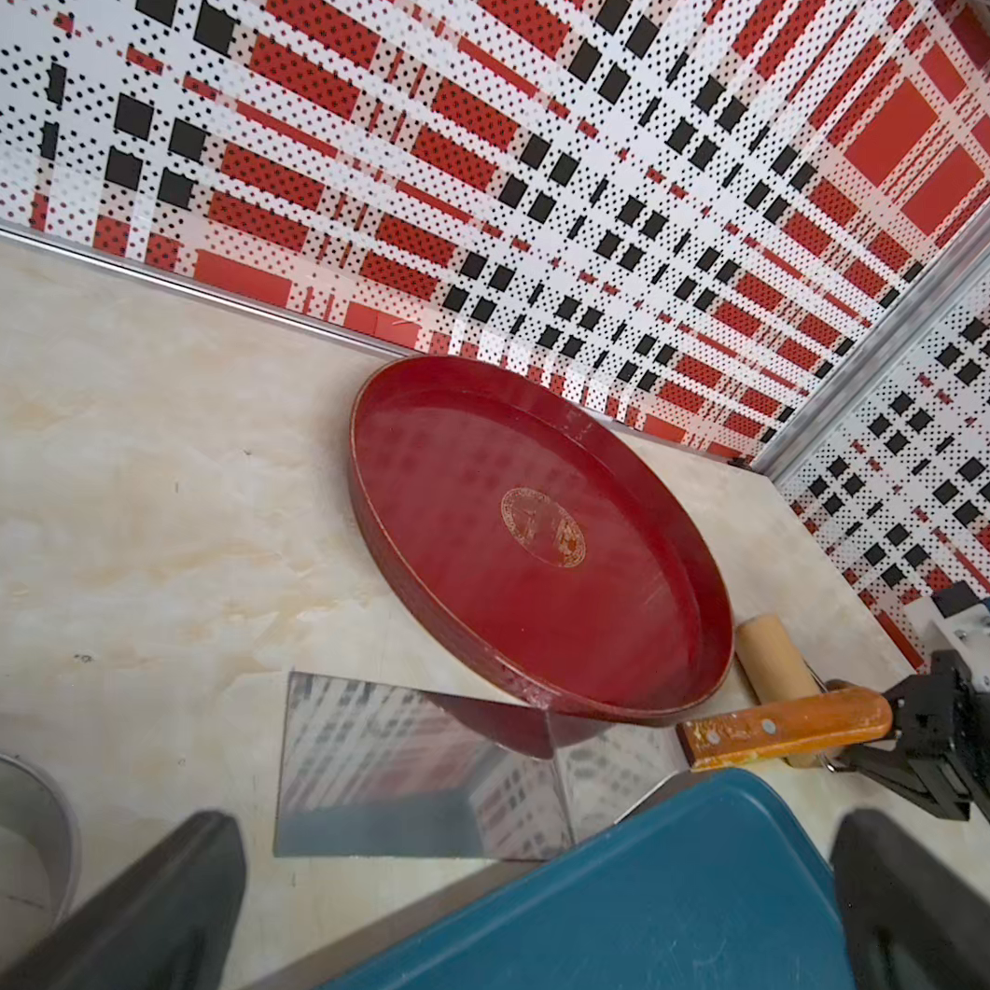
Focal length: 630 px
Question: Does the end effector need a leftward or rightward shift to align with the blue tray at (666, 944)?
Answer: I'm going with right.

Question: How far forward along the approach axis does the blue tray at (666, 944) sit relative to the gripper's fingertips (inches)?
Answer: Looks like 4.0 inches.

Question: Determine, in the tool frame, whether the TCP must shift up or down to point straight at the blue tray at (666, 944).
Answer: Move down.

